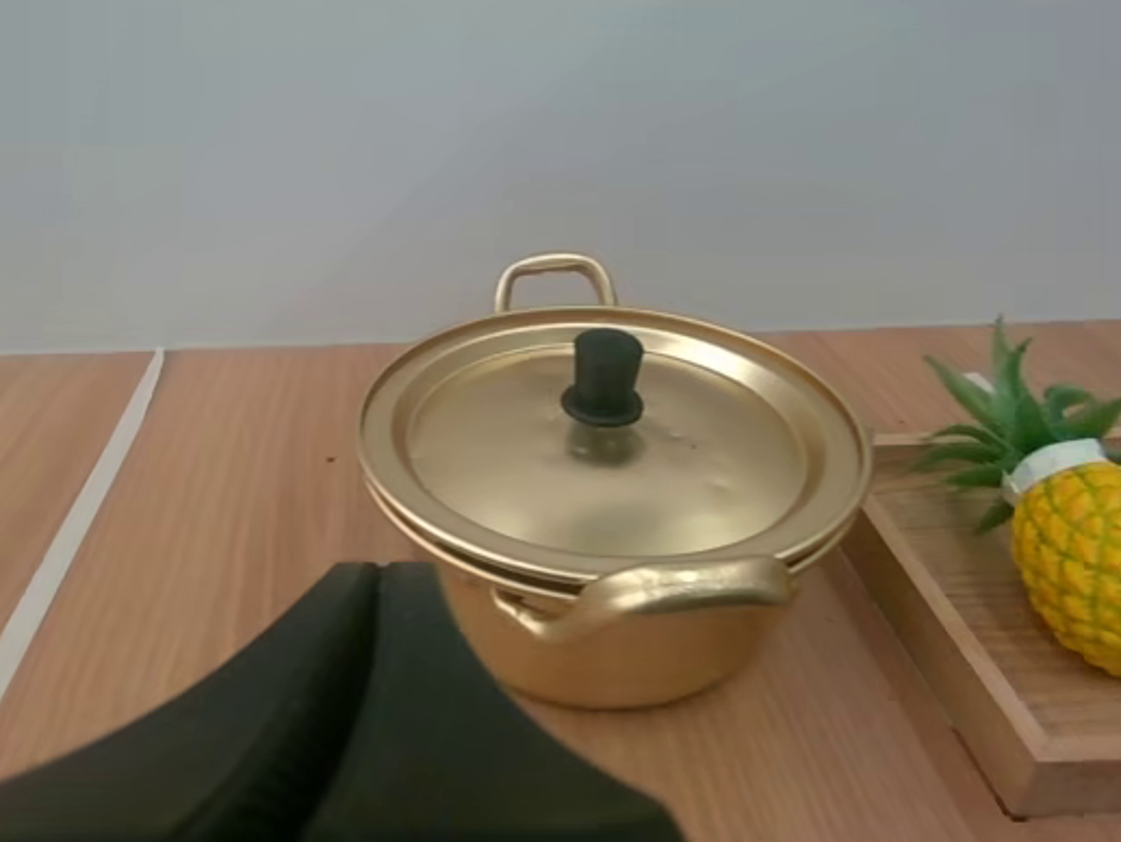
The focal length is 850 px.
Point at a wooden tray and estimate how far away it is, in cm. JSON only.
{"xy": [1054, 730], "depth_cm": 25.3}
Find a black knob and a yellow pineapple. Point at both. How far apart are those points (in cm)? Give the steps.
Black knob: pixel (601, 400), depth ≈ 27.8 cm
Yellow pineapple: pixel (1078, 502), depth ≈ 26.9 cm
Gap across the image ≈ 15.6 cm
Depth gap = 27.8 − 26.9 = 0.9 cm
Distance = √(gap across the image² + depth gap²) = √(15.6² + 0.9²) = 15.6 cm
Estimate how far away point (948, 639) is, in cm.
26.7
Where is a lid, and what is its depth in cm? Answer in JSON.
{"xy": [660, 441], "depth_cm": 27.1}
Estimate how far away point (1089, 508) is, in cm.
26.5
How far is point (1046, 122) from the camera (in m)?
0.454
